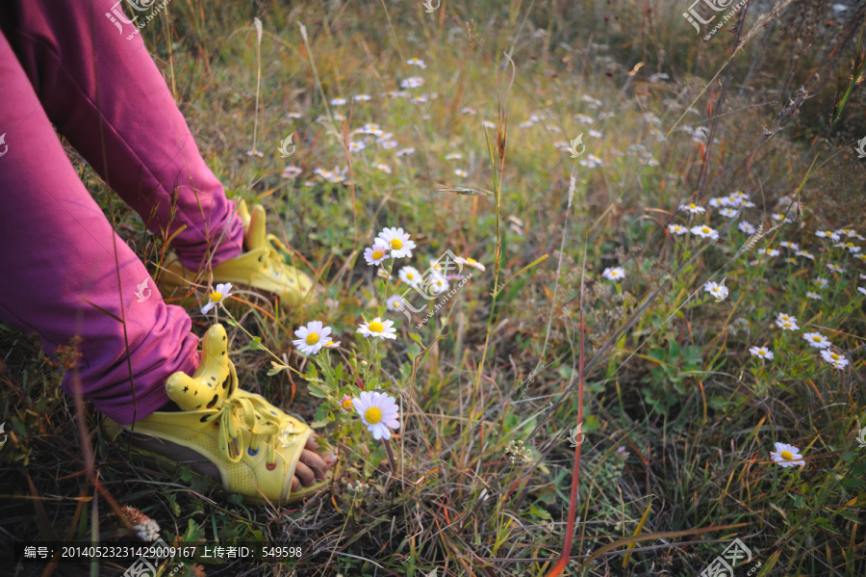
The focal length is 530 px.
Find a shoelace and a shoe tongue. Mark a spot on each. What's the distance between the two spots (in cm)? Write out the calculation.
Shoelace: at (248, 422), depth ≈ 54.9 cm
Shoe tongue: at (206, 376), depth ≈ 52.7 cm
Offset in the image plane ≈ 6.2 cm
Depth offset = 54.9 - 52.7 = 2.2 cm
Distance = √(offset in the image plane² + depth offset²) = √(6.2² + 2.2²) = 6.6 cm
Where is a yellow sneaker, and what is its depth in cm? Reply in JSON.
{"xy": [222, 432], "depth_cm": 53.7}
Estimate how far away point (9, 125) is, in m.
0.40
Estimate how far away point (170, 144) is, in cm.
56.4
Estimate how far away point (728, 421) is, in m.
0.70
